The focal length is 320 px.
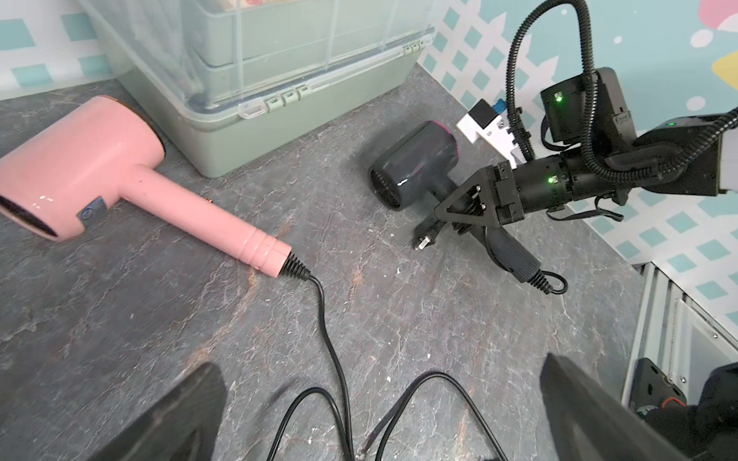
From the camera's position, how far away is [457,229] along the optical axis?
437 mm

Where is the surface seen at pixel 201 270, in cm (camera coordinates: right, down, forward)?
(-16.4, 3.5, 32.6)

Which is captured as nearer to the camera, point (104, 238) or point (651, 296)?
point (104, 238)

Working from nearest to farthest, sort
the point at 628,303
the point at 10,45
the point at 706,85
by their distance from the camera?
the point at 10,45
the point at 706,85
the point at 628,303

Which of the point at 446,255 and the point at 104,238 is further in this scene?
the point at 446,255

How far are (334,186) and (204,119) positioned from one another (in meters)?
0.18

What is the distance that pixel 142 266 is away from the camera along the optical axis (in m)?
0.31

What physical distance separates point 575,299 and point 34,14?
74.7 cm

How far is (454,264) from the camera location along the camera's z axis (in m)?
0.43

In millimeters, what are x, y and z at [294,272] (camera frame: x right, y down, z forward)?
(-76, 39, 337)

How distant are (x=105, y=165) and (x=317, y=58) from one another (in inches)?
8.55

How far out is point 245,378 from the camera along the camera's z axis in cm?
29.7

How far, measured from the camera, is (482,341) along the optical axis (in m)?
0.39

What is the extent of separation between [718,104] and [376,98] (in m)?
0.50

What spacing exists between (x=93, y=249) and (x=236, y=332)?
148 millimetres

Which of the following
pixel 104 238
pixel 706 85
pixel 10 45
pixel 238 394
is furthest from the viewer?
pixel 706 85

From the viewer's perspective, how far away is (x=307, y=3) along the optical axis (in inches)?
11.12

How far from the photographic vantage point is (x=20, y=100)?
1.128 feet

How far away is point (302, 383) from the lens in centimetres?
31.0

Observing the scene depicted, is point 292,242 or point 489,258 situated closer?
point 292,242

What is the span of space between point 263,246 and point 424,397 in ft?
0.71

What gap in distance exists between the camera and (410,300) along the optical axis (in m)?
0.39

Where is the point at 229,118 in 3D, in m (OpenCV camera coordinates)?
(-0.127, -0.097, 0.289)
